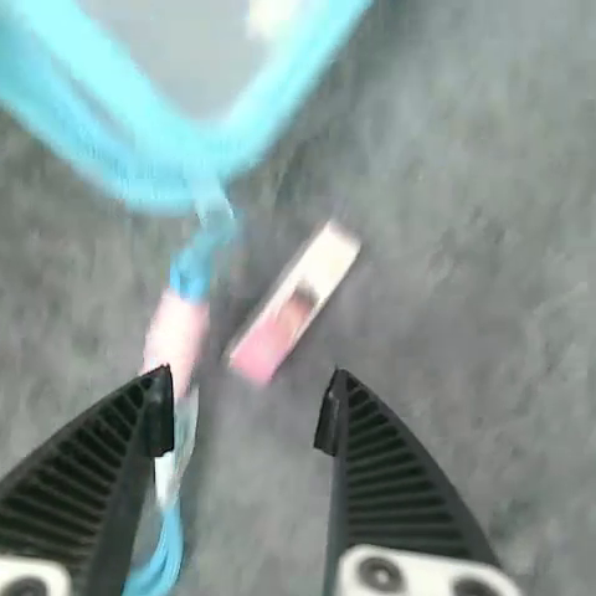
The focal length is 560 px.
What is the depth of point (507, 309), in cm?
22.0
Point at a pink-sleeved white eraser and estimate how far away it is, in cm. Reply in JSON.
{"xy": [307, 282], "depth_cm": 19.8}
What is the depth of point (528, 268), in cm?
21.9
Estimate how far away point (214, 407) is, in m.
0.21
